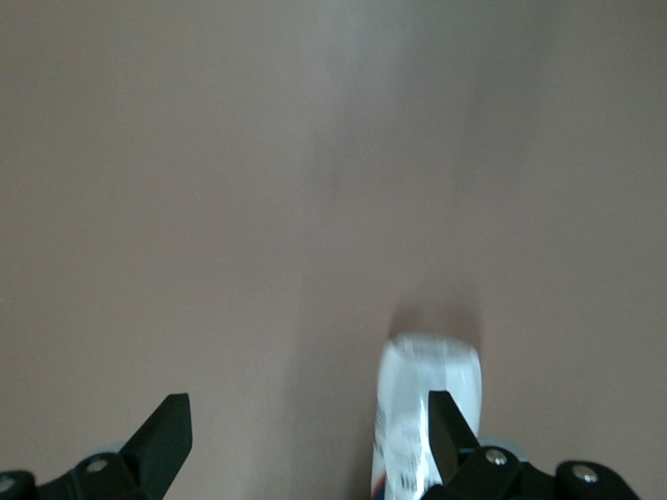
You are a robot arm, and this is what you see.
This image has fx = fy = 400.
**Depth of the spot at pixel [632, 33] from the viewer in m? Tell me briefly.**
Estimated at 0.311 m.

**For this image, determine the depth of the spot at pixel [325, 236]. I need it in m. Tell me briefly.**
The depth is 0.334 m.

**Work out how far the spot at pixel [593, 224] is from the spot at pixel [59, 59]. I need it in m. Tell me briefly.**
Estimated: 0.460 m.

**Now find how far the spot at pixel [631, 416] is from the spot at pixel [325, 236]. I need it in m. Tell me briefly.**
Best guess: 0.295 m.

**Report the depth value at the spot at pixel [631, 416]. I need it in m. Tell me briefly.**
0.333 m from the camera.

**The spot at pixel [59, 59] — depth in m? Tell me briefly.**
It's roughly 0.333 m from the lens.

